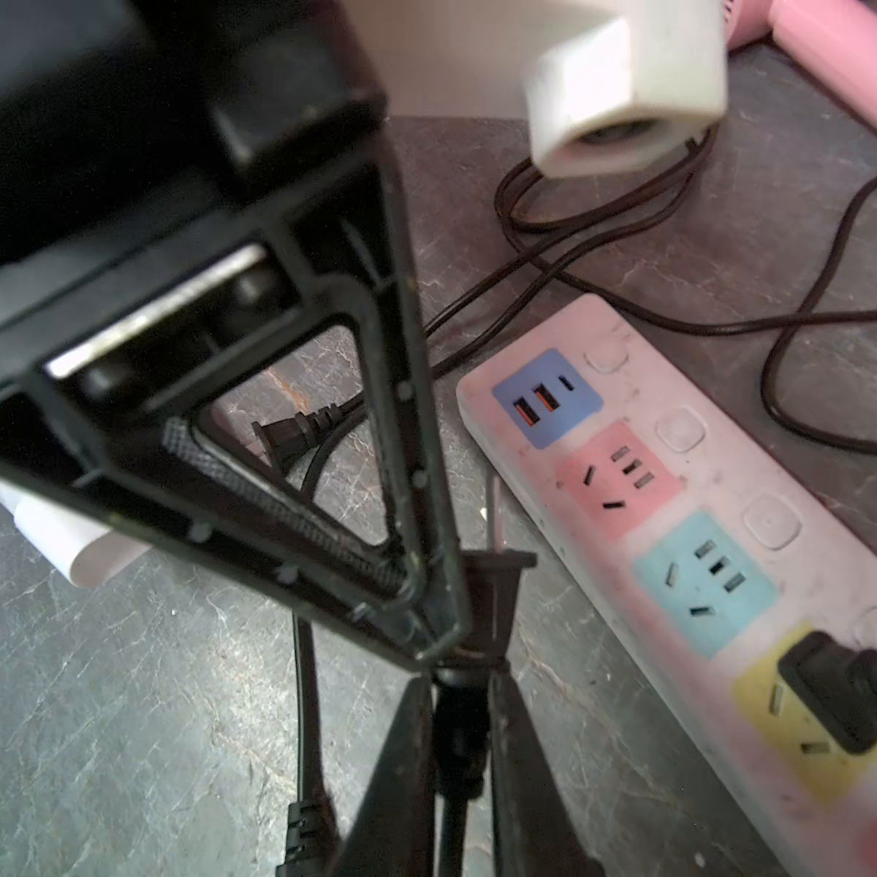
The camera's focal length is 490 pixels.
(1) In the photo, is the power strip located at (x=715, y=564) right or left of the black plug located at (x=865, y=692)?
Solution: left
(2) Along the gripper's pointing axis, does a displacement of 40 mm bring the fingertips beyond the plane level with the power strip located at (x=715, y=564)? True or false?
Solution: false
